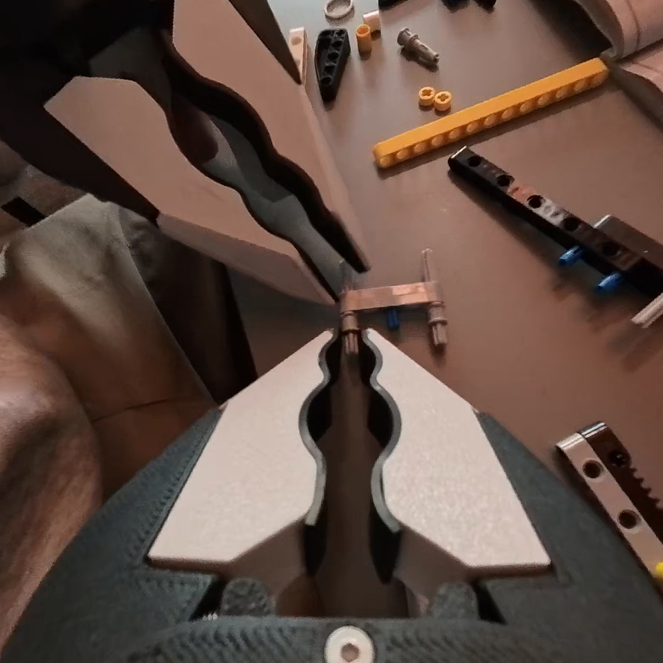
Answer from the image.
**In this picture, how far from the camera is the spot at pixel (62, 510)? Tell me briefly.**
About 15.2 cm.

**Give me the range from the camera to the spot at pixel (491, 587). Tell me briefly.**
About 5.6 cm.

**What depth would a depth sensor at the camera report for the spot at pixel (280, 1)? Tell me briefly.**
Approximately 25.8 cm.

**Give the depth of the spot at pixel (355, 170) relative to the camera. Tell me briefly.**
19.7 cm.

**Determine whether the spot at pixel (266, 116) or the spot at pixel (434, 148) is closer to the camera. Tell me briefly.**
The spot at pixel (266, 116), by the look of it.

